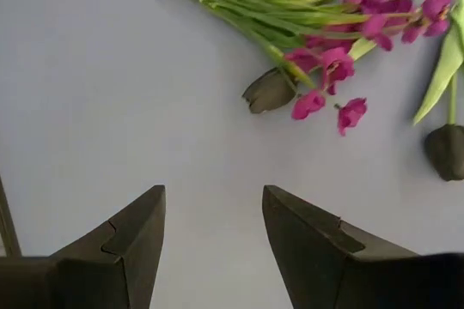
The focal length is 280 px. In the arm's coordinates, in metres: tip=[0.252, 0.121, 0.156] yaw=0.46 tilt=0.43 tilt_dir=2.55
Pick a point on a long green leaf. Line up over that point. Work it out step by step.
Long green leaf: at (450, 60)
Going straight down, the gripper lands at: (243, 174)
Offset right in the image ≈ 0.166 m
Offset up in the image ≈ 0.094 m
Image right, in the arm's axes = (cos(yaw), sin(yaw)) = (cos(0.46), sin(0.46)) = (0.896, 0.444)
Image up, in the arm's axes = (-sin(yaw), cos(yaw)) = (-0.444, 0.896)
Move = offset right · image right + offset up · image up = 0.166 · (0.896, 0.444) + 0.094 · (-0.444, 0.896) = (0.107, 0.158) m
New position = tip + move = (0.252, 0.121) + (0.107, 0.158) = (0.359, 0.279) m
Length of the move = √(0.107² + 0.158²) = 0.191 m
Lined up already (within 0.02 m)? 0.191 ≥ 0.02, so no
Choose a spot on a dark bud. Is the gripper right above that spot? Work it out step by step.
Dark bud: at (448, 140)
Going straight down, the gripper lands at: (243, 174)
Offset right in the image ≈ 0.161 m
Offset up in the image ≈ 0.030 m
Image right, in the arm's axes = (cos(yaw), sin(yaw)) = (cos(0.46), sin(0.46)) = (0.896, 0.444)
Image up, in the arm's axes = (-sin(yaw), cos(yaw)) = (-0.444, 0.896)
Move = offset right · image right + offset up · image up = 0.161 · (0.896, 0.444) + 0.030 · (-0.444, 0.896) = (0.131, 0.098) m
New position = tip + move = (0.252, 0.121) + (0.131, 0.098) = (0.383, 0.219) m
Length of the move = √(0.131² + 0.098²) = 0.164 m
Lined up (within 0.02 m)? 0.164 ≥ 0.02, so no
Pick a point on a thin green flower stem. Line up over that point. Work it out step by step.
Thin green flower stem: at (452, 106)
Going straight down, the gripper lands at: (243, 174)
Offset right in the image ≈ 0.172 m
Offset up in the image ≈ 0.059 m
Image right, in the arm's axes = (cos(yaw), sin(yaw)) = (cos(0.46), sin(0.46)) = (0.896, 0.444)
Image up, in the arm's axes = (-sin(yaw), cos(yaw)) = (-0.444, 0.896)
Move = offset right · image right + offset up · image up = 0.172 · (0.896, 0.444) + 0.059 · (-0.444, 0.896) = (0.128, 0.129) m
New position = tip + move = (0.252, 0.121) + (0.128, 0.129) = (0.380, 0.250) m
Length of the move = √(0.128² + 0.129²) = 0.182 m
Lined up already (within 0.02 m)? 0.182 ≥ 0.02, so no
